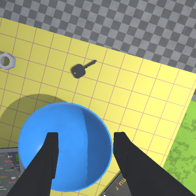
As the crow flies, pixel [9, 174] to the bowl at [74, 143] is seventeen centimetres.
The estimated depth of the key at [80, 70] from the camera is thirty-six centimetres.
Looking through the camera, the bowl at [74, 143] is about thirty-eight centimetres away.
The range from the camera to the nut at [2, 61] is thirty-three centimetres.
